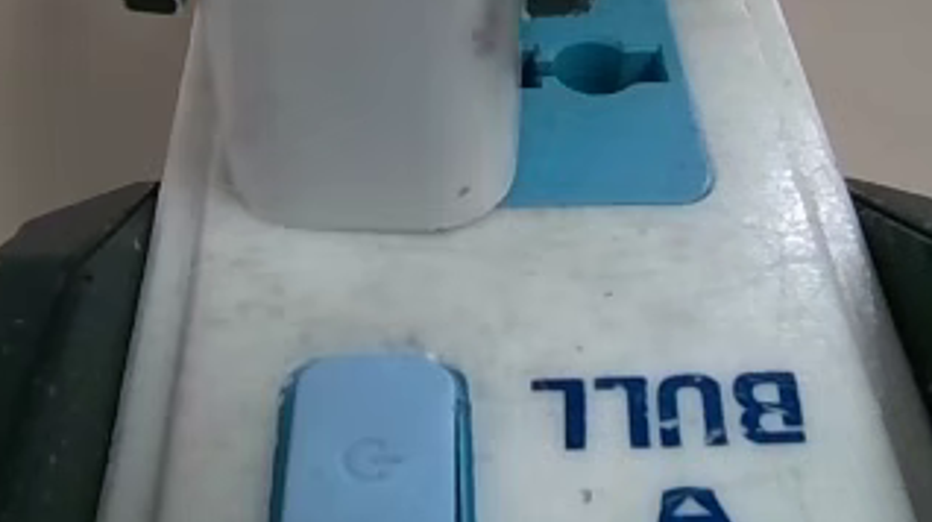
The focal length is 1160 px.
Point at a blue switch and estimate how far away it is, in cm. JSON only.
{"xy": [367, 500], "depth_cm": 7.2}
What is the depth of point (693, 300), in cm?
8.5
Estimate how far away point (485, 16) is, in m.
0.07
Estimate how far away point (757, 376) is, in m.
0.08
